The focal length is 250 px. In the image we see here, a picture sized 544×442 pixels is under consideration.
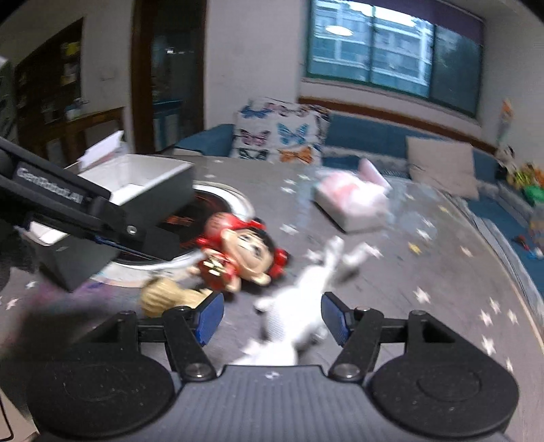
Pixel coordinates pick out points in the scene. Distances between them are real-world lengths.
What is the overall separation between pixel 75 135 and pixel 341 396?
99.93 inches

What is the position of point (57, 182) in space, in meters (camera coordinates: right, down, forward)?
(-0.092, -0.023, 0.078)

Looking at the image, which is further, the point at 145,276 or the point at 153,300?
the point at 145,276

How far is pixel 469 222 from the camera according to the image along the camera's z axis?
0.441 metres

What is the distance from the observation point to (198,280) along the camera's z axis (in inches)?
10.94

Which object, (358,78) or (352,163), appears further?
(358,78)

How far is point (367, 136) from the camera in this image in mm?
1754

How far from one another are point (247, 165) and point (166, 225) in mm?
310

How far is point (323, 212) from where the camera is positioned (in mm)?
430

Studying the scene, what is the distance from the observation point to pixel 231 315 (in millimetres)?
240

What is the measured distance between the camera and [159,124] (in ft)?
9.469

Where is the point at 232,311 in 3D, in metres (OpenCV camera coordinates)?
(-0.040, 0.076, 0.244)

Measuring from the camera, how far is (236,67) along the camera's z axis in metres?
1.785

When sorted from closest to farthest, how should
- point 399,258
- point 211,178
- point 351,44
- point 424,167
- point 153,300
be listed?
point 153,300 → point 399,258 → point 211,178 → point 424,167 → point 351,44

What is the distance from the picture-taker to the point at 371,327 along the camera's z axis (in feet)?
0.263

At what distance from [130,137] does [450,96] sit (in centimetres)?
359.1

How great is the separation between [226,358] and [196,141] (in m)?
1.472

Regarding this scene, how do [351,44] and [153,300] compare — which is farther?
[351,44]

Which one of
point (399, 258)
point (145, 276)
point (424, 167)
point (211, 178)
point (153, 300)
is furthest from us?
point (424, 167)

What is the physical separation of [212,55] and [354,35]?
1519mm

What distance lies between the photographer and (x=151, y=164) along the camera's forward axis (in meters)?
0.451

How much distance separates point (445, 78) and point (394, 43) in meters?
0.688

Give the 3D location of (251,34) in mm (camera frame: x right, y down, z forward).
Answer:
(-167, -1657, 1601)
